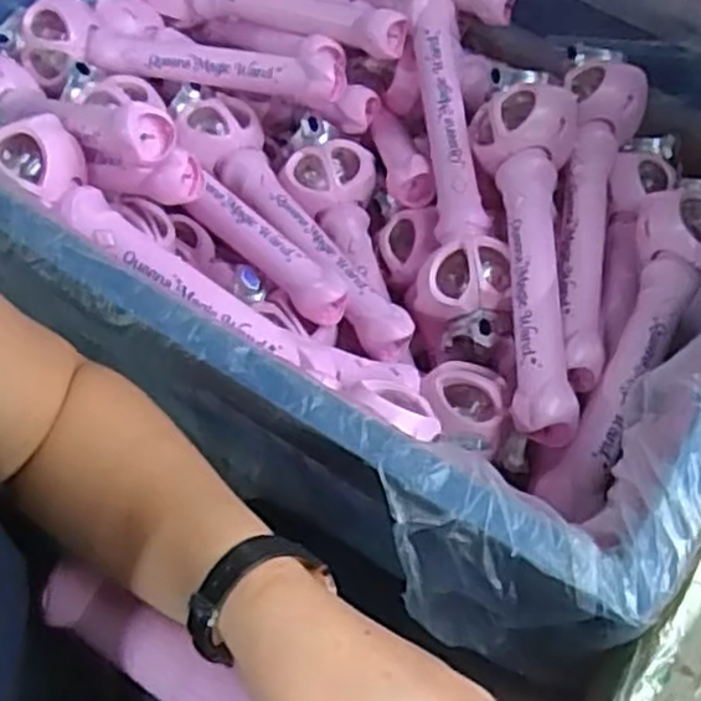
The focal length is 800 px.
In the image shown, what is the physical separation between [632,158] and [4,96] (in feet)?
1.999

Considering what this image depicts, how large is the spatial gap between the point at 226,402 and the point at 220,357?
0.139 ft

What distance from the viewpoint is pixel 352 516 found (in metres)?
0.491

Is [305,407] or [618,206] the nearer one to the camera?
[305,407]

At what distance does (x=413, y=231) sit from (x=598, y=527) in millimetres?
426

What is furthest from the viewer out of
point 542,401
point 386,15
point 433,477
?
point 386,15

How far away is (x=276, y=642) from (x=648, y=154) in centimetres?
67.0

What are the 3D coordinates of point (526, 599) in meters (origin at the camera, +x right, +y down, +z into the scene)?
(0.087, 0.122, 0.401)

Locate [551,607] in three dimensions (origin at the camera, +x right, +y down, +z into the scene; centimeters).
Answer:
(9.8, 12.4, 39.6)

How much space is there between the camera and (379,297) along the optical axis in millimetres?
709

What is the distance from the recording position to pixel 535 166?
0.695 meters

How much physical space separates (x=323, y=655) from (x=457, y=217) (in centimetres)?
51.2

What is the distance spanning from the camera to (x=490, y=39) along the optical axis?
2.889 feet

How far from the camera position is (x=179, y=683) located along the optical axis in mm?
336

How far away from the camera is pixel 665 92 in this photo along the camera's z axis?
81.6 cm

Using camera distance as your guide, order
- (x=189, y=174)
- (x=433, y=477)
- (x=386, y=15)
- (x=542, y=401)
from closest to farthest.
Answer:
(x=433, y=477), (x=542, y=401), (x=189, y=174), (x=386, y=15)

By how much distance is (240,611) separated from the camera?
280 millimetres

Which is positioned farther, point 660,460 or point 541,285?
point 541,285

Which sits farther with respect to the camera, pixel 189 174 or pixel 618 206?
pixel 618 206

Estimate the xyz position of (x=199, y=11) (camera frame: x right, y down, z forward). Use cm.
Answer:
(-16.4, -36.8, 85.8)

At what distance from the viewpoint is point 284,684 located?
0.850 ft

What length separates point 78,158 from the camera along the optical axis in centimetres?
65.6

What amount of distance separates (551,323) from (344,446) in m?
0.268
